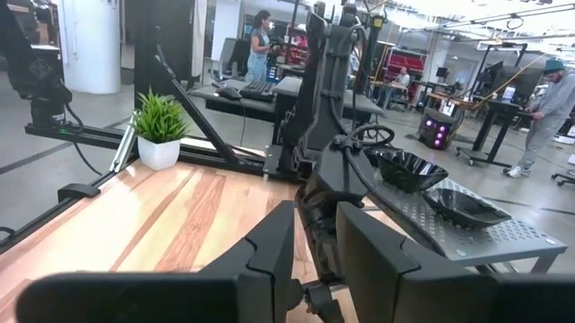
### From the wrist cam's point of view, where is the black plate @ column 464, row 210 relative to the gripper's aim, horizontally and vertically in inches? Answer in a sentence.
Getting the TCP in line with the black plate @ column 464, row 210 takes 9.0 inches to the right and 5.7 inches down.

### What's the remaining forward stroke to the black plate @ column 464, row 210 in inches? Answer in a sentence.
To be level with the black plate @ column 464, row 210, the gripper must still advance 9.8 inches.

